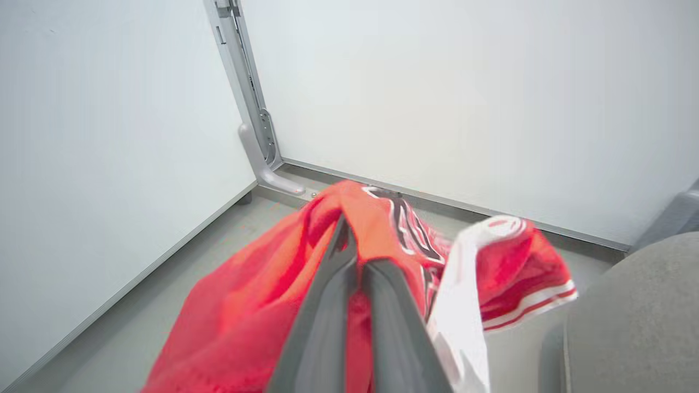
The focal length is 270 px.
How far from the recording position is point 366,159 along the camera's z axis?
72.4cm

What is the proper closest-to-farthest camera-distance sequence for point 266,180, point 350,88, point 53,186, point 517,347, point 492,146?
point 53,186 → point 517,347 → point 492,146 → point 350,88 → point 266,180

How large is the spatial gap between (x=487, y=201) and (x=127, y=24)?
0.776 m

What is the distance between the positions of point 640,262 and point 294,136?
753 millimetres

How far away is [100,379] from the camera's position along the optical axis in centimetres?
47.3

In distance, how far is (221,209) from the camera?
692 millimetres

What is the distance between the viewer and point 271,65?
0.679 m

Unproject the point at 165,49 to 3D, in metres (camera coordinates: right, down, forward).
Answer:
(-0.336, -0.269, 0.478)

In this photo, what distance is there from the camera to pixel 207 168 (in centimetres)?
62.4

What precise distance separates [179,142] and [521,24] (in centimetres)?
66.2

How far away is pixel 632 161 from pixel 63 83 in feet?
3.038

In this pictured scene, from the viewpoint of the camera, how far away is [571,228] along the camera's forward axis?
1.884ft

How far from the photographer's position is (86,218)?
439mm

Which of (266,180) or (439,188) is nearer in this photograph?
(439,188)

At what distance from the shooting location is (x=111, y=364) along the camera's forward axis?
0.493 metres

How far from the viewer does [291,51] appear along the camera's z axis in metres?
0.632

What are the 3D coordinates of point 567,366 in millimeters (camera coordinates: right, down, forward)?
(299, 233, 351)

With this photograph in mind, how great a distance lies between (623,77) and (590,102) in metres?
0.052

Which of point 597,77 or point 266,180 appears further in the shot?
point 266,180

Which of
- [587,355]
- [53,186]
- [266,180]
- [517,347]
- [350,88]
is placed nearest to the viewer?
[587,355]

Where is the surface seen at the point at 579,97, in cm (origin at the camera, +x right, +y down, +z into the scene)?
(38.8, -16.5, 43.7)

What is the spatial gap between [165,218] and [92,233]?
0.419ft
